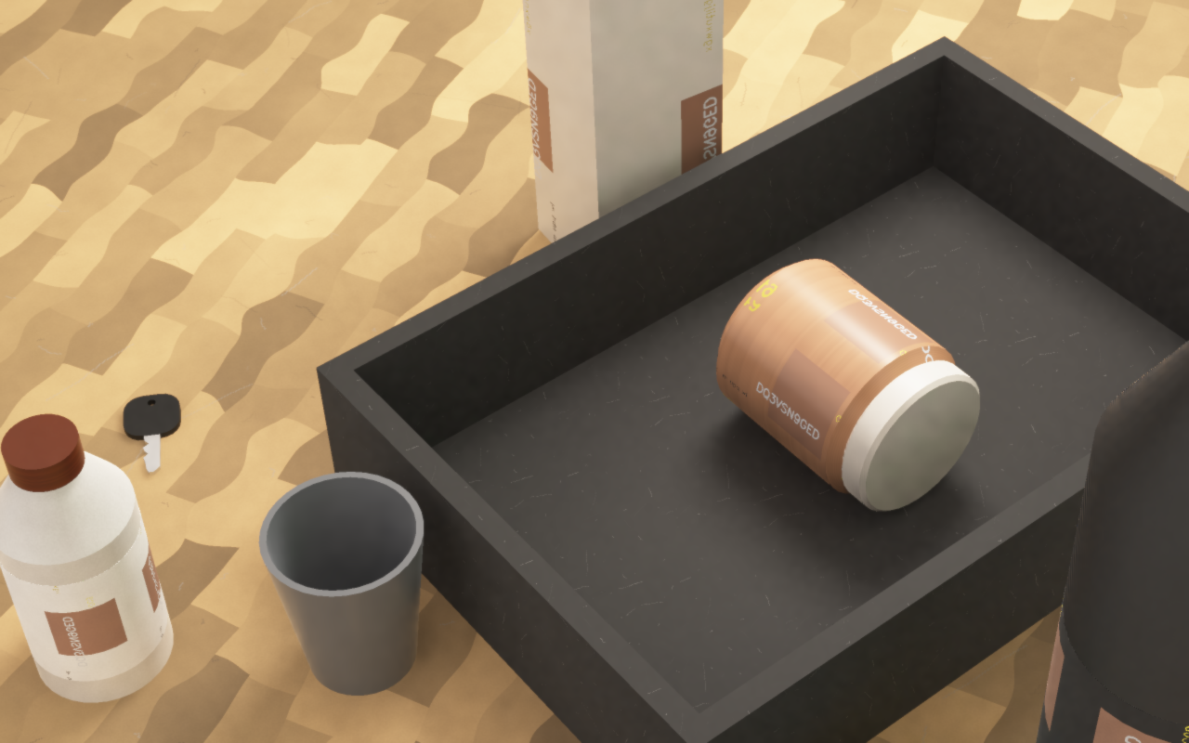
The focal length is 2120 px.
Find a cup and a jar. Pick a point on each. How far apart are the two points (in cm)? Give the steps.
Cup: pixel (346, 553), depth ≈ 90.0 cm
Jar: pixel (847, 384), depth ≈ 90.8 cm
Difference across the image ≈ 22.6 cm
Depth difference = 90.8 - 90.0 = 0.8 cm
Distance = √(difference across the image² + depth difference²) = √(22.6² + 0.8²) = 22.6 cm
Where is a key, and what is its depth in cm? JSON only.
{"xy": [151, 423], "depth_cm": 100.6}
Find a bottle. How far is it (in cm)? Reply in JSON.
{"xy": [79, 565], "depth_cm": 83.5}
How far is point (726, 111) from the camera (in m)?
1.17
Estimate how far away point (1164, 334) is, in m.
1.02
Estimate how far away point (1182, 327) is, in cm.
101.9
